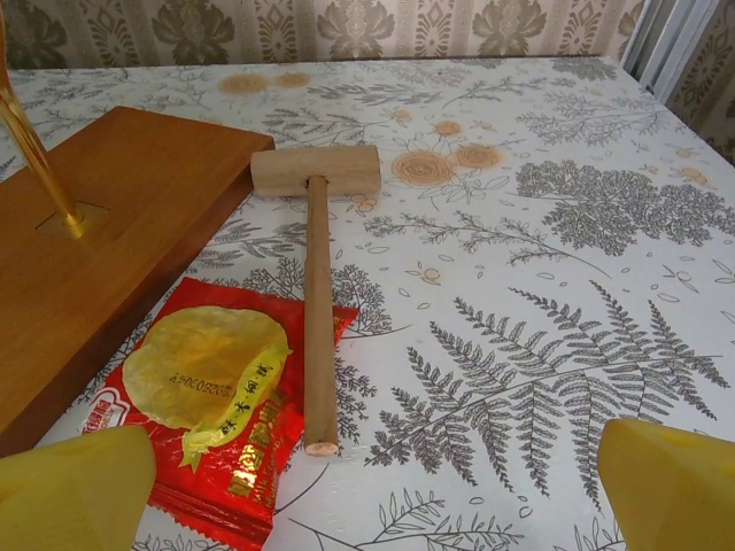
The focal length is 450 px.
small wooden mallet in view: Yep
